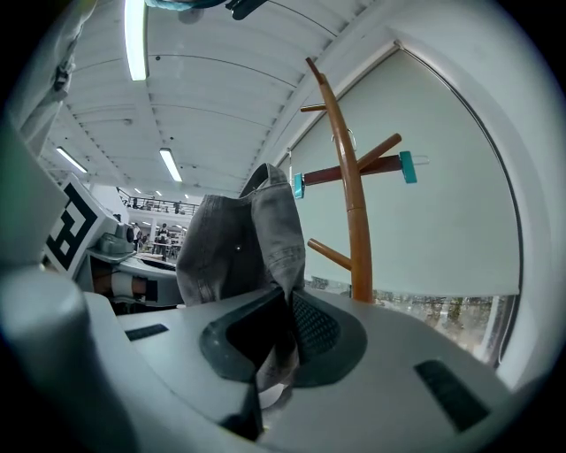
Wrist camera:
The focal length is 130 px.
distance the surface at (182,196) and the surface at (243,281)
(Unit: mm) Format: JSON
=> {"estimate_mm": 4619}
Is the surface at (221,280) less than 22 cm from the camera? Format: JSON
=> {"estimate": true}
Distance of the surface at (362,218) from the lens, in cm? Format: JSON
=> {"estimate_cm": 19.3}
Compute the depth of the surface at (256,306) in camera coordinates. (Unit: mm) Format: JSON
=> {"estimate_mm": 73}
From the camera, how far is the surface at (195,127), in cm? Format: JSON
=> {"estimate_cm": 157.6}
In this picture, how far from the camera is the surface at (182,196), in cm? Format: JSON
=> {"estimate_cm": 343.1}
